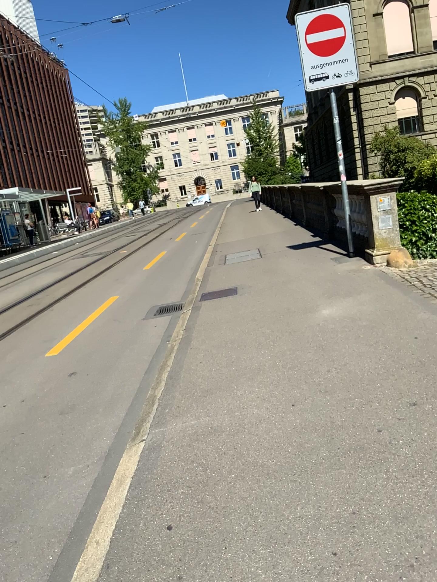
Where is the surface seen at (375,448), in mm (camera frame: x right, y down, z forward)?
(769, 781, 2402)

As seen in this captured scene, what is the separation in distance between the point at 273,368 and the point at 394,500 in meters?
1.64

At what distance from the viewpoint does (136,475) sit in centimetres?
261

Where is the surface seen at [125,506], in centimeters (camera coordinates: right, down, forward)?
(-46, 105, 236)

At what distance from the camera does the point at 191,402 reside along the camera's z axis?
3.32 meters

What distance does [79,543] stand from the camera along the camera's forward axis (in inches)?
89.1

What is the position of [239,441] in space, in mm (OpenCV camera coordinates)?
(110, 852, 2738)

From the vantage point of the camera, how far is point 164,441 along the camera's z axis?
2.91 meters

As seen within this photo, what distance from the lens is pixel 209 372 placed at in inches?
147

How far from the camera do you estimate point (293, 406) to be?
2990 mm

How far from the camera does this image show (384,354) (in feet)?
11.4

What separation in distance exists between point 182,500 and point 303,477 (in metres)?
0.58

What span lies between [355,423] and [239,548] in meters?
1.02

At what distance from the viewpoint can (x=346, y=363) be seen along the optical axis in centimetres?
344

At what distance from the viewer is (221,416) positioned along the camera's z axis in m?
3.07
